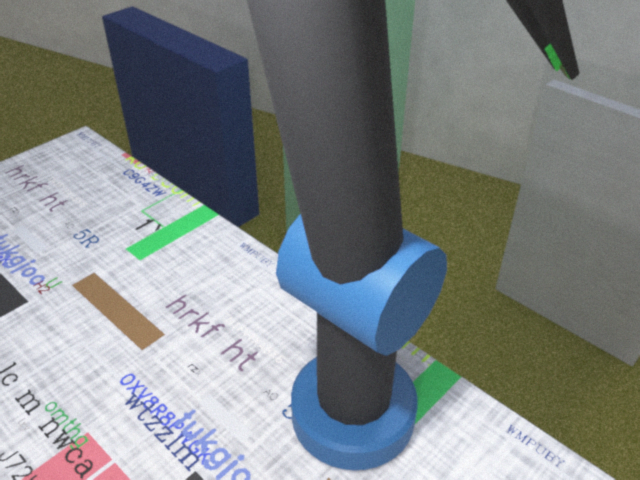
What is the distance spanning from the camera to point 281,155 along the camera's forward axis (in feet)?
8.617

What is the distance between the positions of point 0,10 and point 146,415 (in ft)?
11.234

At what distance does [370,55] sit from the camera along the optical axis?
31.6cm

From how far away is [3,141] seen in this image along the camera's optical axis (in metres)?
2.702

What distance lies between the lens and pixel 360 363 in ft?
1.656

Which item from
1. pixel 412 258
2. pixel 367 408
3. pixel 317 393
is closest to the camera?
pixel 412 258

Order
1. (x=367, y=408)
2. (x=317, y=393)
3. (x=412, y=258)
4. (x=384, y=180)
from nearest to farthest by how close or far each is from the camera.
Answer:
(x=384, y=180)
(x=412, y=258)
(x=367, y=408)
(x=317, y=393)

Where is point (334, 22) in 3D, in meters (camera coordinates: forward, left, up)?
(0.293, -0.006, 0.097)

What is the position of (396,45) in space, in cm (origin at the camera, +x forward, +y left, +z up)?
(164.8, -19.2, 48.9)

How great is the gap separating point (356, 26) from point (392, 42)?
4.582 feet

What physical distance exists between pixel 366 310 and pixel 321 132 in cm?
14.3

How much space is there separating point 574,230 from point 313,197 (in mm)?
1510

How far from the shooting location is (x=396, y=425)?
1.831 feet

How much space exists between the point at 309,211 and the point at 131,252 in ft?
1.435

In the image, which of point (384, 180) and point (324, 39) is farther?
point (384, 180)

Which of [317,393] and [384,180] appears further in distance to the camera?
[317,393]

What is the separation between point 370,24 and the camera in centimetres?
30.5

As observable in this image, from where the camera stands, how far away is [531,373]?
1802mm

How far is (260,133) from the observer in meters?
2.753

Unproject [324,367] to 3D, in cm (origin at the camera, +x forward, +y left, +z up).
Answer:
(53.0, -0.4, -10.3)

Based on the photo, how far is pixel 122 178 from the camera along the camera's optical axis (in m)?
0.894

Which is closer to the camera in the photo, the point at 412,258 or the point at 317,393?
the point at 412,258

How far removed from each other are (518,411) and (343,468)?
1.277 m
